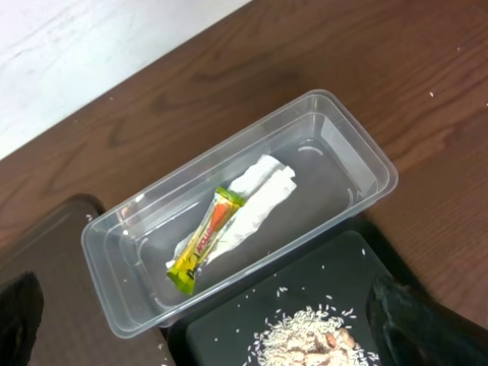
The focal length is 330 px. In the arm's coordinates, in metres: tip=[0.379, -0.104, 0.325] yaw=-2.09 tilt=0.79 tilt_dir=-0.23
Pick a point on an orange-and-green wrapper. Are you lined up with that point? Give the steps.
Orange-and-green wrapper: pixel (227, 203)
Where the gripper would land if lowered vertically: (276, 294)
Gap right in the picture ≈ -0.054 m
Gap up in the picture ≈ 0.110 m
Picture right, in the arm's axes = (cos(yaw), sin(yaw)) = (cos(-2.09), sin(-2.09)) = (-0.496, -0.868)
Picture up, in the arm's axes = (-sin(yaw), cos(yaw)) = (0.868, -0.496)
Move = gap right × picture right + gap up × picture up = -0.054 × (-0.496, -0.868) + 0.110 × (0.868, -0.496) = (0.122, -0.008) m
New position = tip + move = (0.379, -0.104) + (0.122, -0.008) = (0.501, -0.112) m
Distance to move = √(0.122² + (-0.008)²) = 0.122 m
Lined up (within 0.02 m)? 0.122 ≥ 0.02, so no
